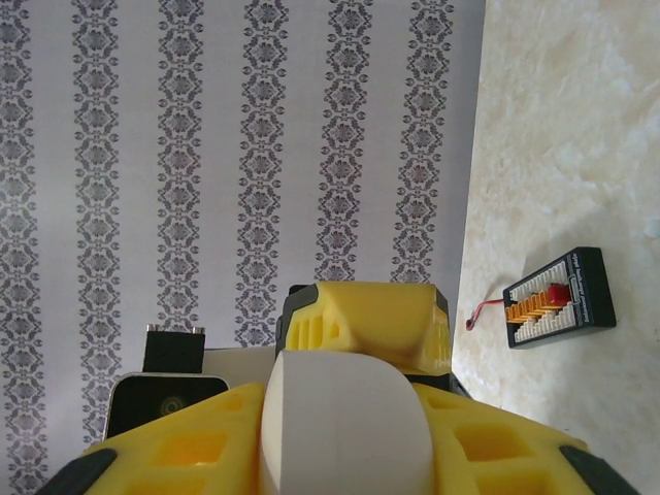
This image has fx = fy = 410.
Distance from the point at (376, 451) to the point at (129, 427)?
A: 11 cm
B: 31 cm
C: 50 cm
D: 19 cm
A
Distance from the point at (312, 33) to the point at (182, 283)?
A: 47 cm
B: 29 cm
A
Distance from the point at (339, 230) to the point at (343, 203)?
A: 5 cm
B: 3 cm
A
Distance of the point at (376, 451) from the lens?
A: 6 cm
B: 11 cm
A
